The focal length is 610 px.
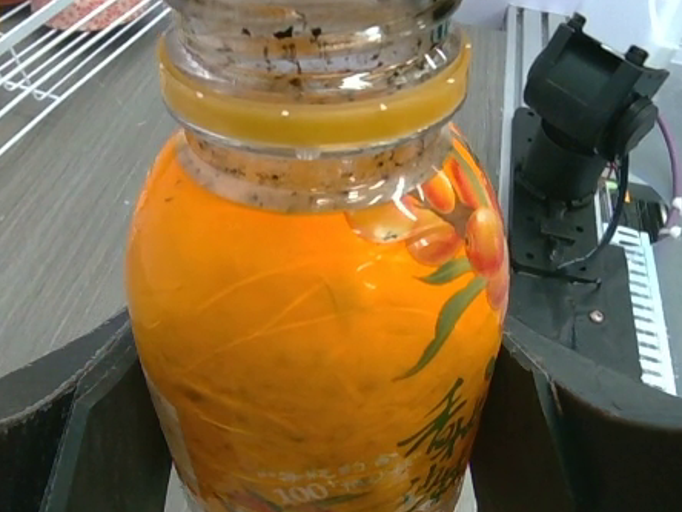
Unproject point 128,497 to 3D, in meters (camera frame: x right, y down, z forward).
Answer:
(-0.036, 0.040, 0.102)

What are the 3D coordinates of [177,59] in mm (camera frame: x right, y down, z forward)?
(-19, -23, 70)

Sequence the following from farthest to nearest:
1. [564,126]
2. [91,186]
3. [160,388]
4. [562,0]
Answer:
[562,0]
[91,186]
[564,126]
[160,388]

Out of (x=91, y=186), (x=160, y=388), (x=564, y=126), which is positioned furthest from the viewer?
(x=91, y=186)

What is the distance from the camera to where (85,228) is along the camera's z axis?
45.1 centimetres

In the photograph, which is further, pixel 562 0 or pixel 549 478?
pixel 562 0

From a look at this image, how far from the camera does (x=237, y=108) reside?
6.7cm

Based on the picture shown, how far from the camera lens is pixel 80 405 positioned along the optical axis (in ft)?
0.270

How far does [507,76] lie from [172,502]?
513mm

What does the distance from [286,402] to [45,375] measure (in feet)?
0.123

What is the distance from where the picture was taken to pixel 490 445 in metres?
0.113

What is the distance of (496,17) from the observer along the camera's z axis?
73.0 cm

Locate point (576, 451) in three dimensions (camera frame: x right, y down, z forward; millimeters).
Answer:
(29, 24, 75)

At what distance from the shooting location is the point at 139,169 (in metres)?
0.492

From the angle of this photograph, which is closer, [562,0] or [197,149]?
[197,149]

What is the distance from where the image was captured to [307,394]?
8.0 centimetres

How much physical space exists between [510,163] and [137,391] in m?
0.482

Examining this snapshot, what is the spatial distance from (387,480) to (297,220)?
1.89 inches

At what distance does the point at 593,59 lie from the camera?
397 mm

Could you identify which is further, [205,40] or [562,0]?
[562,0]

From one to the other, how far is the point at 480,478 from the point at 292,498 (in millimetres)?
43

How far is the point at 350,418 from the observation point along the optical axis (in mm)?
84

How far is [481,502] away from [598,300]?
0.367m
